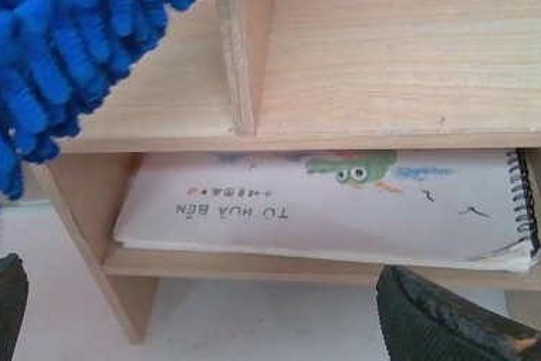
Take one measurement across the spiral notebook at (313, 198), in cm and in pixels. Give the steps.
Actual size ≈ 28.3 cm
Edges: (131, 187), (533, 212)
Apparent size = sqrt((533 - 131)^2 + (212 - 187)^2) = 403 px
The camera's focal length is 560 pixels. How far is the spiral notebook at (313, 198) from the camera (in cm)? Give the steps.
Distance = focal length * actual size / apparent size = 560 * 28.3 / 403 = 39.3 cm
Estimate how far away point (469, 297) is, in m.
0.484
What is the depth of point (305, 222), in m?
0.391
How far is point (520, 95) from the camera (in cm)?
28.0
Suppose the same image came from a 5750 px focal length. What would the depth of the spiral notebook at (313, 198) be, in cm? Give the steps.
Distance = focal length * actual size / apparent size = 5750 * 28.3 / 403 = 403.8 cm
